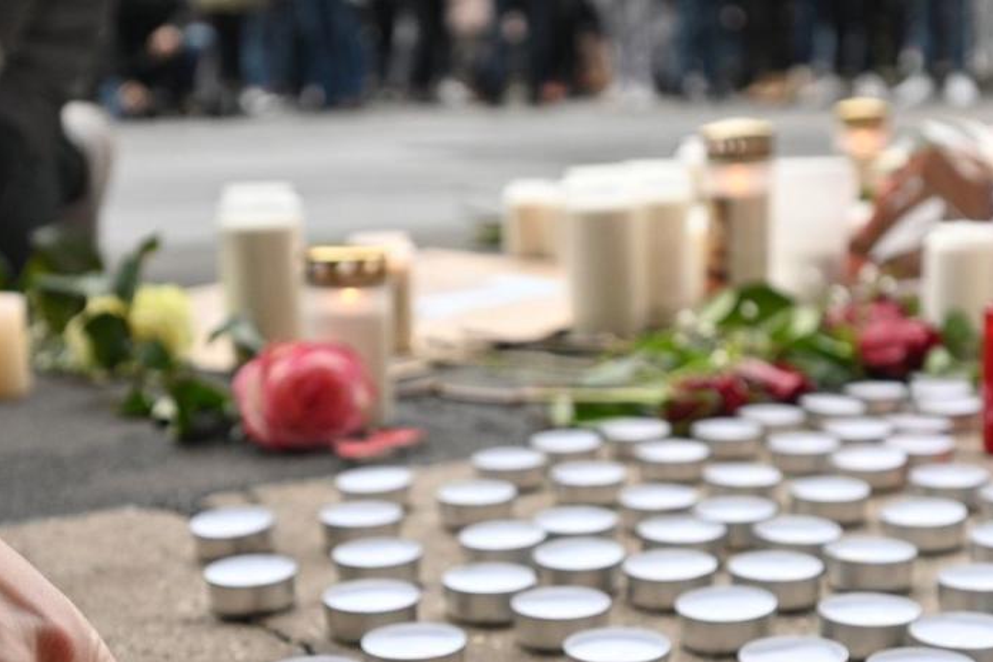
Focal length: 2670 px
- how far away is point 831,237 from the camera in this shot
Give it in feet. Reply in plain English.
- Looks like 5.3 ft.
- Guess how far point 715,390 is from the lens. Give it in feet. Reply in plain English.
- Around 4.2 ft.
- Give the depth of the pink rose at 303,395 relative to the camera. Give it in feet. Reply in plain English.
- About 4.1 ft.
- Point 64,291 — depth? Give it in feet. Reply in plain English.
- Around 5.0 ft.
- What distance is point 46,631 from the camera at? Give it in feet. Reply in plain English.
- That's 2.1 ft.
